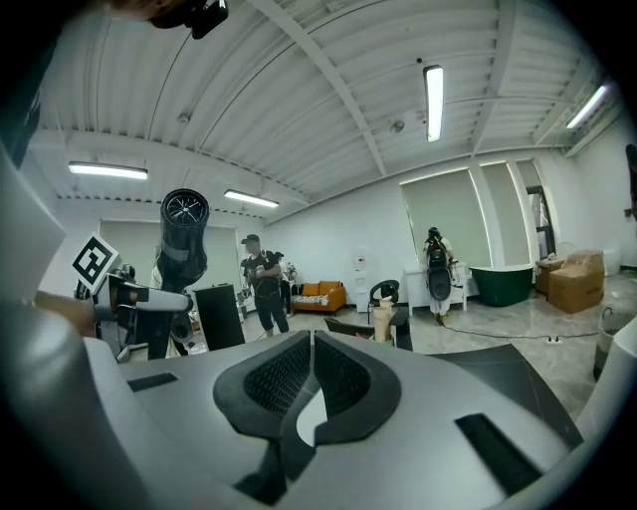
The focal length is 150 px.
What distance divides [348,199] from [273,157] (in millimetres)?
1828

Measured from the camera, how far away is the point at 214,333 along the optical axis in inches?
41.21

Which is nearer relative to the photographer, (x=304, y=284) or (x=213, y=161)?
(x=213, y=161)

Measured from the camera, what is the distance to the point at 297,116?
1.35 meters

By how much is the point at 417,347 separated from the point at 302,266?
2982mm

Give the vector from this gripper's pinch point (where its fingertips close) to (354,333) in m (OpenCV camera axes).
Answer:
(0.293, 0.529, 0.934)

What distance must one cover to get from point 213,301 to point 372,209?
3055 mm

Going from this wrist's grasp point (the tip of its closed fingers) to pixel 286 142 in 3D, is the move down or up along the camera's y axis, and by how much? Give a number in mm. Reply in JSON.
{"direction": "up", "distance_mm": 1588}

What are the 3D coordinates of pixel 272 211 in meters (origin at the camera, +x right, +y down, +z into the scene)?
(-1.254, -1.241, 4.062)

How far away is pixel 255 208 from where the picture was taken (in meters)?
3.67

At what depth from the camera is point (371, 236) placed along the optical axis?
296.2cm

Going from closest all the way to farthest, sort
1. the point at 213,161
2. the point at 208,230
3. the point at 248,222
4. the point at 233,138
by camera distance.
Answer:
1. the point at 233,138
2. the point at 213,161
3. the point at 208,230
4. the point at 248,222

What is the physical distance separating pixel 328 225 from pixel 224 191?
2.36m

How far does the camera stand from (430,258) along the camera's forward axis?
6.082 ft

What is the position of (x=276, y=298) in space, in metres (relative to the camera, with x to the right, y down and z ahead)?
(-0.526, 0.554, 1.880)

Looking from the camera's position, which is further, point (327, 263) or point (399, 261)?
point (327, 263)

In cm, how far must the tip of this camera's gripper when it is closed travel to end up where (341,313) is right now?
307.5

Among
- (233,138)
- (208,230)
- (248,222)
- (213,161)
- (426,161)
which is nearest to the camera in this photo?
(233,138)

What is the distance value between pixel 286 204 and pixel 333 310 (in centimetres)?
285.8

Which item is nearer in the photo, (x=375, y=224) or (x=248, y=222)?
(x=375, y=224)

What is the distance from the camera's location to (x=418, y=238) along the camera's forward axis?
255.2 cm

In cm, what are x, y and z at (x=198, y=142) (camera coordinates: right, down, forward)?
(-146.4, -139.9, 131.4)

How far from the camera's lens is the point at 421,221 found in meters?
2.52

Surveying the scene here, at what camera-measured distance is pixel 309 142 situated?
1822 millimetres

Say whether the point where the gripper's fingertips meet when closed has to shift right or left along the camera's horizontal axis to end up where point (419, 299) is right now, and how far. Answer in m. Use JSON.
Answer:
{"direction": "right", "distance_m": 1.701}

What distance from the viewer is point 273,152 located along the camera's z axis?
189.8 cm

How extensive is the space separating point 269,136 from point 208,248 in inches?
117.28
